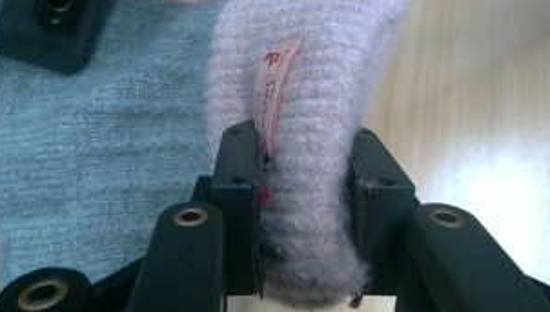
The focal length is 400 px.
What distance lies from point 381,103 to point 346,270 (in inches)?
7.52

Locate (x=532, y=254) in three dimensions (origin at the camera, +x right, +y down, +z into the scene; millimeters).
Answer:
(134, 51, 212)

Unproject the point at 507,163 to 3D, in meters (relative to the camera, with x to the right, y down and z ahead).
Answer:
(0.133, 0.004, 0.231)

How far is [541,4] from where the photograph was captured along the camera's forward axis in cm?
26.7

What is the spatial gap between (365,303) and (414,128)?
0.108 metres

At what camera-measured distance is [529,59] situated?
0.253m

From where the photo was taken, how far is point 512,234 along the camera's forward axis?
21.7cm

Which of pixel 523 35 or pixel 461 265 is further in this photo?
pixel 523 35

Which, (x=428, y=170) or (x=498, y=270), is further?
(x=428, y=170)

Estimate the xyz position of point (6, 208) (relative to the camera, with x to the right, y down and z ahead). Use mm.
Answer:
(-76, 15, 108)

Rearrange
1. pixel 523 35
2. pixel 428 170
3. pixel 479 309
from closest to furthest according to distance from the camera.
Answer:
pixel 479 309 → pixel 428 170 → pixel 523 35

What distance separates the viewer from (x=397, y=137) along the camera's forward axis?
9.73 inches

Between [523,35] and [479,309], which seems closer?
[479,309]

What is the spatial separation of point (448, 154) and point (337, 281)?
181 mm

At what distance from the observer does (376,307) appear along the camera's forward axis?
0.213 metres

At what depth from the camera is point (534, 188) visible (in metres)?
0.224

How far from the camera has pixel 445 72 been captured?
25.9cm

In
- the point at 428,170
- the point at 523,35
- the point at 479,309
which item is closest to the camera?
the point at 479,309

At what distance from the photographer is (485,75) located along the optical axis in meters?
0.253

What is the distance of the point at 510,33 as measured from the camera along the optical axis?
262mm

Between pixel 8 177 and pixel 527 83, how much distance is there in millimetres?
275

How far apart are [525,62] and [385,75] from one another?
0.086 meters

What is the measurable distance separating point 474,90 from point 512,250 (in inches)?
3.87
